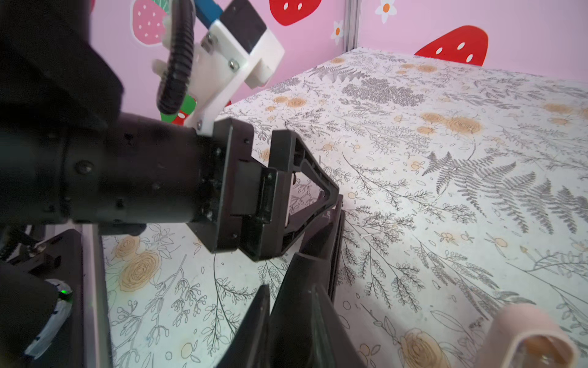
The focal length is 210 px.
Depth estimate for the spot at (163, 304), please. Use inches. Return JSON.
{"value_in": 7.2}

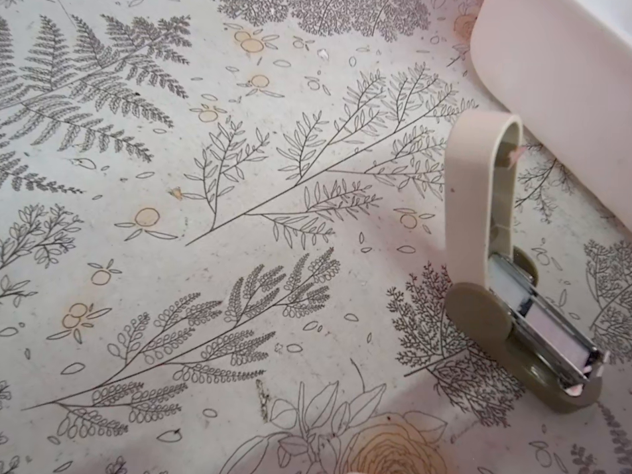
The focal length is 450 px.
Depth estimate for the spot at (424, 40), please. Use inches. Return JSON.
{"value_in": 10.5}

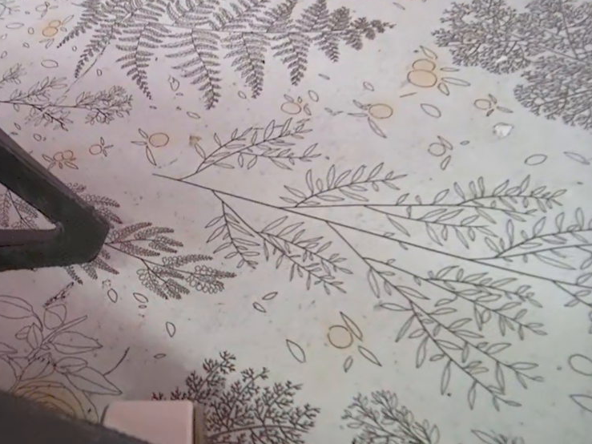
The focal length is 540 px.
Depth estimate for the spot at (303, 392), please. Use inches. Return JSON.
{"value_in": 6.6}

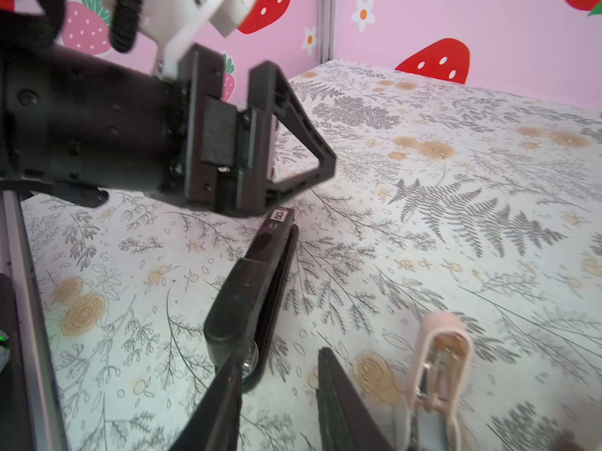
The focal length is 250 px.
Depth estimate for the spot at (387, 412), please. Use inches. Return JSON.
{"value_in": 6.8}

